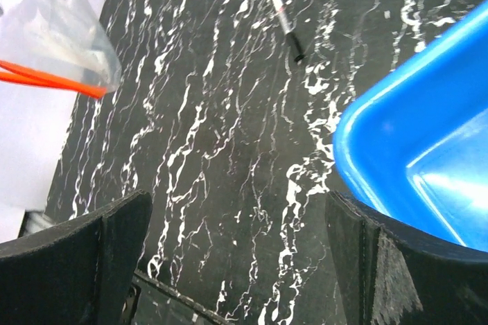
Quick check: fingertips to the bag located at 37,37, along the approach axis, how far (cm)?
Around 22.8cm.
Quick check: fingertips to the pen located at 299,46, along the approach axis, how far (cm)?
Around 29.2cm.
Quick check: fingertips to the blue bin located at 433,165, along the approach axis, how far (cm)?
Around 10.0cm.
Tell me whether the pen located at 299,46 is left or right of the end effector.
Right.
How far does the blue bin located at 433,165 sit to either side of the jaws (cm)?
18.8cm right.
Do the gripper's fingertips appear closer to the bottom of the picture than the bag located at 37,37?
Yes.
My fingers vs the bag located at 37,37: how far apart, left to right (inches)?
8.6in left.
